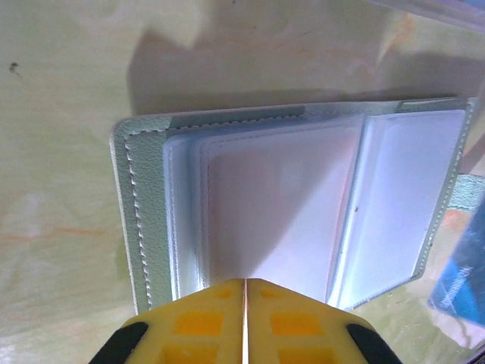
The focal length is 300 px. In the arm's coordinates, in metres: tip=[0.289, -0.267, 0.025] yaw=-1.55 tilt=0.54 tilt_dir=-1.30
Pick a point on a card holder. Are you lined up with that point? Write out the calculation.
Card holder: at (319, 200)
Where the gripper would land: (244, 272)
Error right in the image ≈ 0.029 m
Error up in the image ≈ 0.019 m
Image right, in the arm's axes = (cos(yaw), sin(yaw)) = (cos(-1.55), sin(-1.55)) = (0.021, -1.000)
Image up, in the arm's axes = (-sin(yaw), cos(yaw)) = (1.000, 0.021)
Move = error right × image right + error up × image up = 0.029 × (0.021, -1.000) + 0.019 × (1.000, 0.021) = (0.020, -0.029) m
New position = tip + move = (0.289, -0.267) + (0.020, -0.029) = (0.309, -0.296) m
Distance to move = √(0.020² + (-0.029)²) = 0.035 m
Lined up (within 0.02 m)? 0.035 ≥ 0.02, so no
